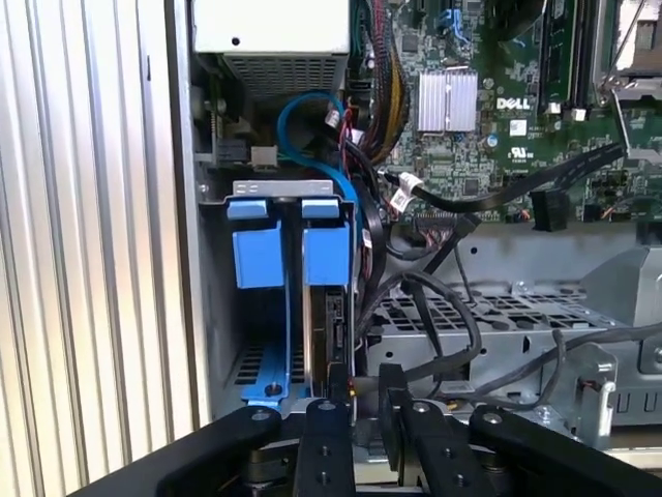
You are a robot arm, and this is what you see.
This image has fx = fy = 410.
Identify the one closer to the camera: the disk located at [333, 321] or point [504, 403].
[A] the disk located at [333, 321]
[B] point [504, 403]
[A] the disk located at [333, 321]

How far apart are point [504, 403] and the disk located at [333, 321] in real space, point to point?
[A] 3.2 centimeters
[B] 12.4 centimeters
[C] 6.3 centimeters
[B] 12.4 centimeters

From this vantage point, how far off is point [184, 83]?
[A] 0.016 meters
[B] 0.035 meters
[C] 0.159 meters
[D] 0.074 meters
[C] 0.159 meters

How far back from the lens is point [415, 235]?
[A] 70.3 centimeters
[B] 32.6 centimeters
[B] 32.6 centimeters

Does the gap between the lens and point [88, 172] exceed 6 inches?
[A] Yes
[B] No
[A] Yes

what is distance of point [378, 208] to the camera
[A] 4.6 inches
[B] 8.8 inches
[B] 8.8 inches

